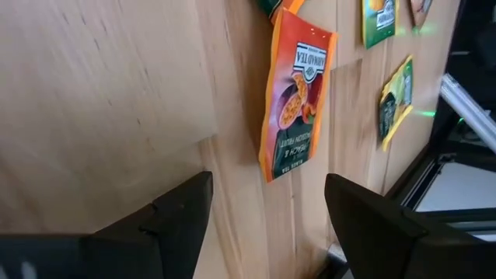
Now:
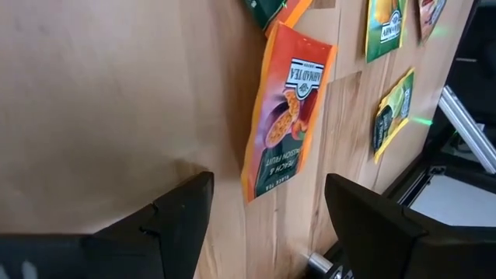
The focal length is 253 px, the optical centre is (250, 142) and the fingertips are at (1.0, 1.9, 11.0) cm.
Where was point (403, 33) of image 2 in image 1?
[398, 20]
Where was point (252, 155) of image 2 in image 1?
[267, 135]
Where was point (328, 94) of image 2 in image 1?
[332, 81]
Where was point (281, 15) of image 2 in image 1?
[284, 2]
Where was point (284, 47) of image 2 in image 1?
[289, 32]
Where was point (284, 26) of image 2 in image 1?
[288, 12]
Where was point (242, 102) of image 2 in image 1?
[254, 87]
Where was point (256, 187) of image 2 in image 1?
[274, 169]
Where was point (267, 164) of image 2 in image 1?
[282, 146]
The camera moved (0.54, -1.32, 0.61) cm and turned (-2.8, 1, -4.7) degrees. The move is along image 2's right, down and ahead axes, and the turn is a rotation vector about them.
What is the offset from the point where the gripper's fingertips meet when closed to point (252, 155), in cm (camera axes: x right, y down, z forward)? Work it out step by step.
Same point in image 1: (267, 135)
Lens distortion: small
Corrected for the turn = (267, 135) rotated by (2.8, -1, 4.7) degrees = (264, 124)
Parallax in y = 124 - 155 = -31 px
Pixels from centre = 124 - 142 = -18 px
Depth = (focal length × move down - pixels from centre × move ahead) / parallax = (253 × (-1.32) - (-18) × 0.61) / (-31) = (-333.96 - (-10.98)) / (-31) = -322.98 / (-31) = 10.4 cm
Right of the camera = (x - centre x) × depth / focal length = (252 - 250) × 10.4 / 253 = 0.1 cm
Down from the camera = (y - centre y) × depth / focal length = (155 - 142) × 10.4 / 253 = 0.5 cm
From the fingertips = (right, down, depth) - fingertips = (0.1, 0.5, 10.4) - (1.0, 1.9, 11.0) = (-0.9, -1.4, -0.6) cm
Between the fingers? maybe
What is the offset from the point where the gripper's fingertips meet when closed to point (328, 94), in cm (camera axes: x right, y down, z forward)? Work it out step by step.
Same point in image 1: (332, 81)
Lens distortion: small
Corrected for the turn = (332, 81) rotated by (2.8, -1, 4.7) degrees = (333, 75)
Parallax in y = 75 - 94 = -19 px
Pixels from centre = 75 - 142 = -67 px
Depth = (focal length × move down - pixels from centre × move ahead) / parallax = (253 × (-1.32) - (-67) × 0.61) / (-19) = (-333.96 - (-40.87)) / (-19) = -293.09 / (-19) = 15.4 cm
Right of the camera = (x - centre x) × depth / focal length = (328 - 250) × 15.4 / 253 = 4.7 cm
Down from the camera = (y - centre y) × depth / focal length = (94 - 142) × 15.4 / 253 = -2.9 cm
From the fingertips = (right, down, depth) - fingertips = (4.7, -2.9, 15.4) - (1.0, 1.9, 11.0) = (3.7, -4.8, 4.4) cm
Between the fingers? no
